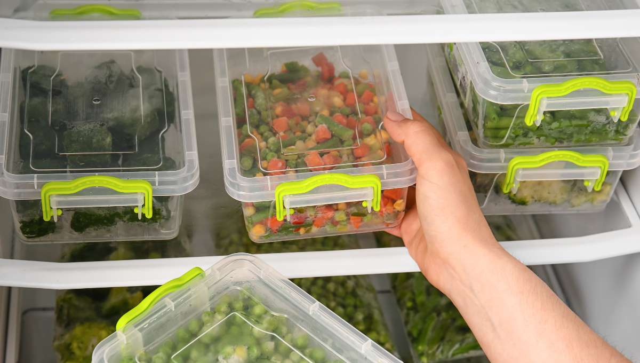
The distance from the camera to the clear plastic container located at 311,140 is 78.6 centimetres.
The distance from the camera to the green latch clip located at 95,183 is 74.5 centimetres.
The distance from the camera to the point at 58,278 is 75.9 centimetres.
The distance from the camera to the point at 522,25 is 67.1 centimetres.
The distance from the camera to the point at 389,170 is 77.3 centimetres.
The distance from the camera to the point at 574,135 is 79.9 centimetres.
